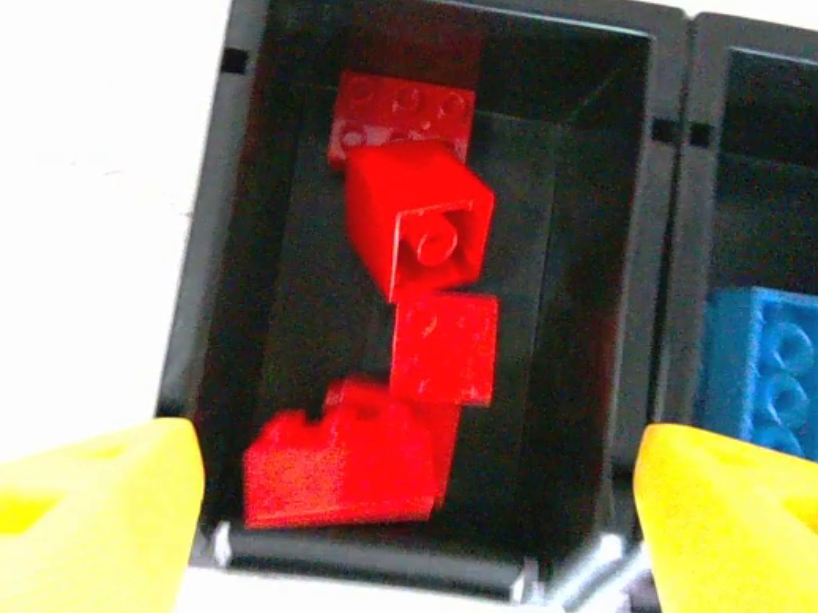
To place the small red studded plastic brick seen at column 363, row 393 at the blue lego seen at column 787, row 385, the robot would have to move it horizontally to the right in the image.
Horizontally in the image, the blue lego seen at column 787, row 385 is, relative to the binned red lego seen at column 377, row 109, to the right.
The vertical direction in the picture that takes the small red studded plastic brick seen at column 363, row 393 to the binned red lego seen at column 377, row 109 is up.
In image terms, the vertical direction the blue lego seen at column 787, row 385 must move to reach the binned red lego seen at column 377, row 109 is up.
